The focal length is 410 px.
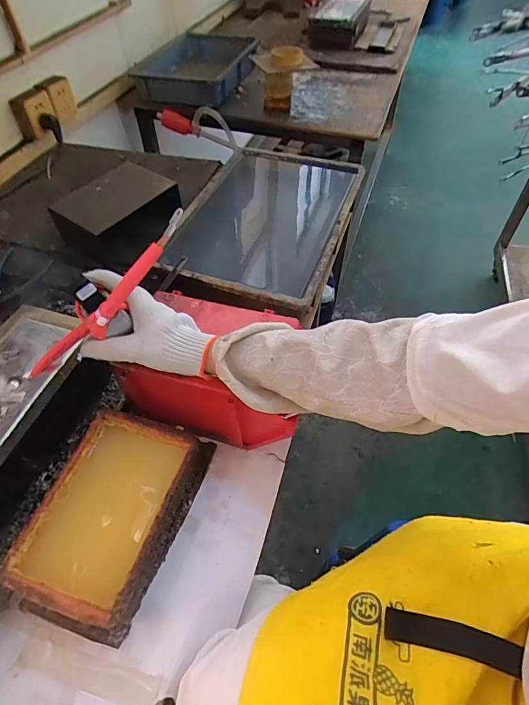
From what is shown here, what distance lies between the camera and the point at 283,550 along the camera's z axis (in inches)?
46.60

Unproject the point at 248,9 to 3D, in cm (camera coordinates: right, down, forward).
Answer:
(-8.9, -187.3, 226.5)

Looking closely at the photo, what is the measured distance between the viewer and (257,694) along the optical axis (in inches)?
12.74

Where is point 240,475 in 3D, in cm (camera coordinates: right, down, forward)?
(-3.0, 15.6, 52.6)

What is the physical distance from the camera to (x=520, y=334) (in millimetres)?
277

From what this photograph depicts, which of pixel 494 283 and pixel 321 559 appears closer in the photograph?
pixel 321 559

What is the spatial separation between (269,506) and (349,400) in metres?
0.20

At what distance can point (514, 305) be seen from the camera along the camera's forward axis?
0.981 feet

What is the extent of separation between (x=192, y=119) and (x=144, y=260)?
3.776 feet

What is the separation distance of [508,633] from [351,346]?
0.877 feet

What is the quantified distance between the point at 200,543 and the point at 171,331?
0.807ft

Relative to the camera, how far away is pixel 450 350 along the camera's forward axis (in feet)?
1.01

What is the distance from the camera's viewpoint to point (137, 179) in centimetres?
84.1

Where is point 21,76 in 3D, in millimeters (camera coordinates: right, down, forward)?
(-607, -689, 1035)

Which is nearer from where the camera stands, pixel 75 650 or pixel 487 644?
pixel 487 644

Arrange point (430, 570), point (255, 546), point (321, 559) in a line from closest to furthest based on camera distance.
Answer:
point (430, 570)
point (255, 546)
point (321, 559)

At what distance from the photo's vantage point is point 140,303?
0.46 m

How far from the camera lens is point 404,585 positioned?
38.7cm

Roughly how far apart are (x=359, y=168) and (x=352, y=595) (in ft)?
2.55

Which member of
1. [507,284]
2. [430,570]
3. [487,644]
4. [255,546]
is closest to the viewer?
[487,644]

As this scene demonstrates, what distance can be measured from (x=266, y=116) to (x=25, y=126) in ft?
2.21

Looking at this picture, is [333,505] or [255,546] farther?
[333,505]

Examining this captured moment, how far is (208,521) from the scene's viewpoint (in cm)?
48.8
